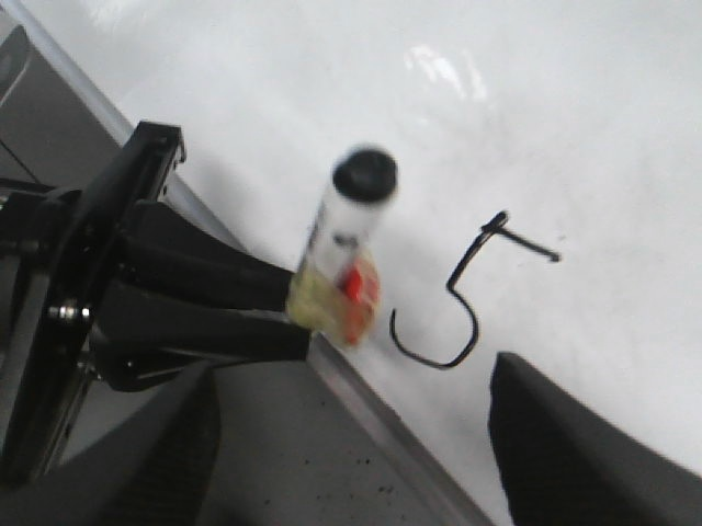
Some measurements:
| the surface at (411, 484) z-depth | 26 cm. |
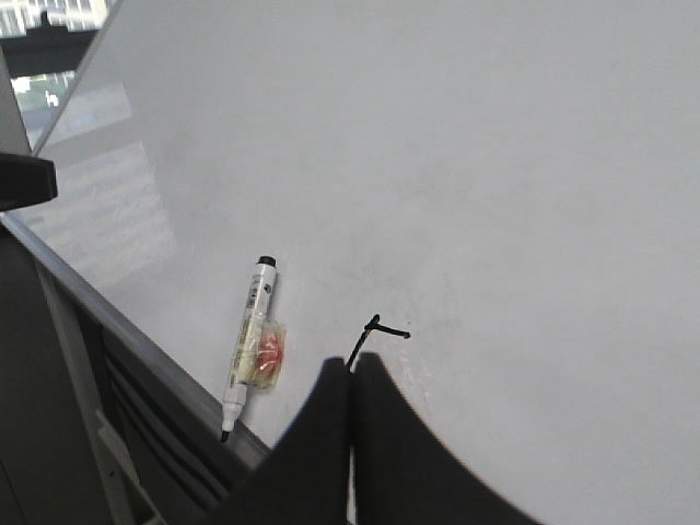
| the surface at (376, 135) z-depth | 41 cm. |
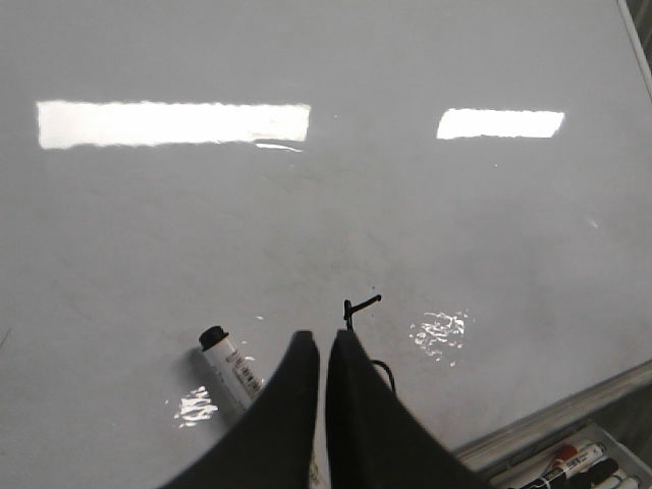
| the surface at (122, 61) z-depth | 28 cm. |
